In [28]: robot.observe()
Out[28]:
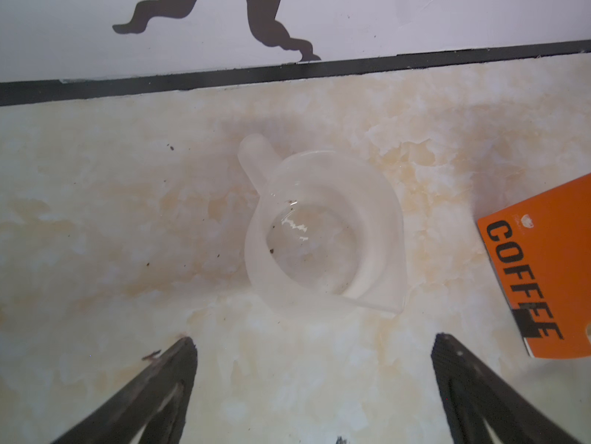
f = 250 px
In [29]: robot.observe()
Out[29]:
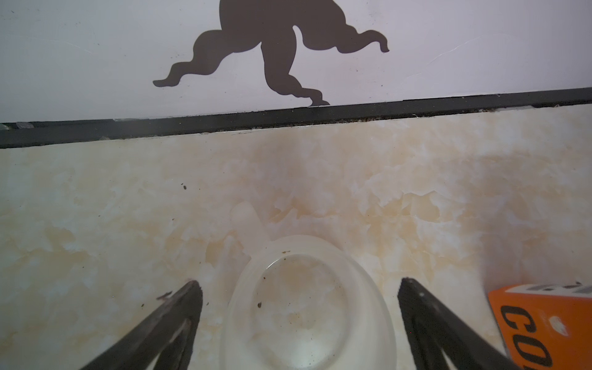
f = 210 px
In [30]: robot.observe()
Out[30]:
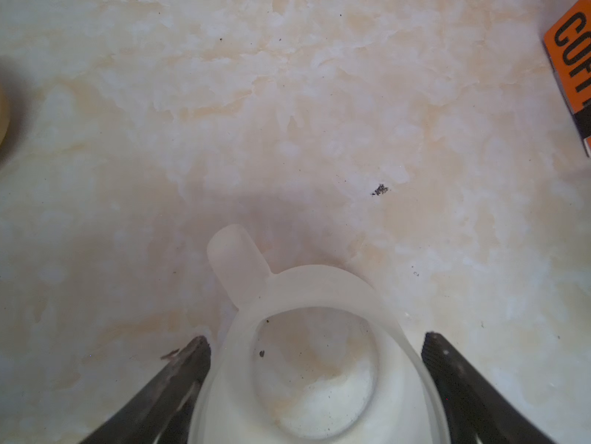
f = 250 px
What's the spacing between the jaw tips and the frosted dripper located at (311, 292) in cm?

around 6.8 centimetres

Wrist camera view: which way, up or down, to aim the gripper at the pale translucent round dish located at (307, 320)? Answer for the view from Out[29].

down

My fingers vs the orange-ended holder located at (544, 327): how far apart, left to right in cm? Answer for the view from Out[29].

right: 16.3 centimetres

